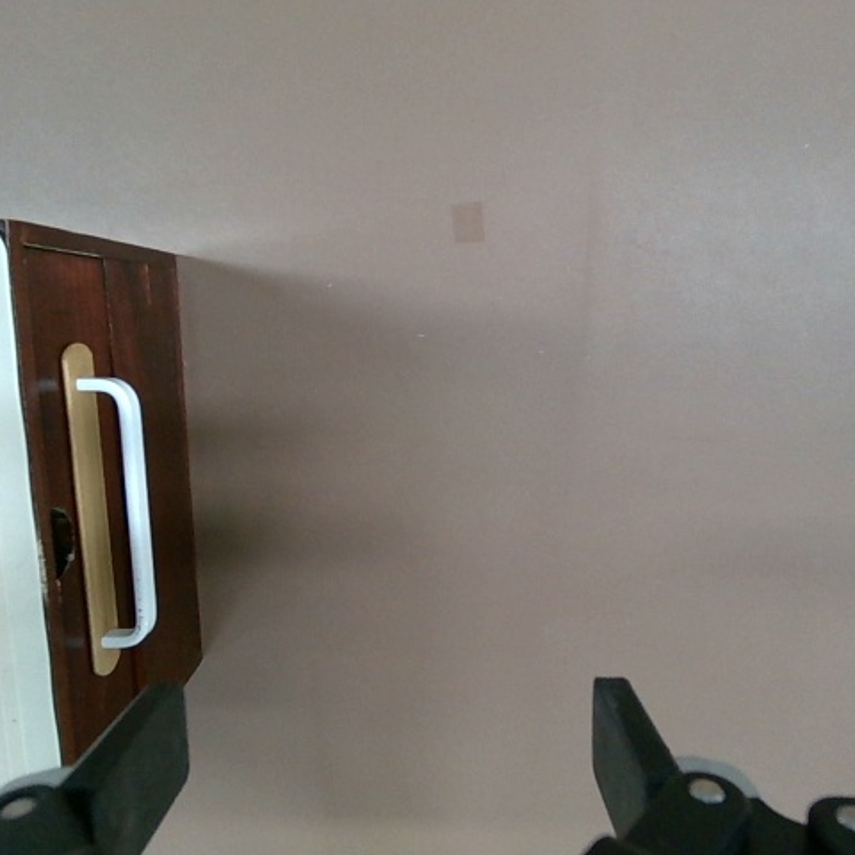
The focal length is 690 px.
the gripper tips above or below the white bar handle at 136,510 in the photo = below
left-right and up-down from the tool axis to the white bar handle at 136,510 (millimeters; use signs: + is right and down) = (-170, 35)
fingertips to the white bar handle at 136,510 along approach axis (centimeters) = 25.6
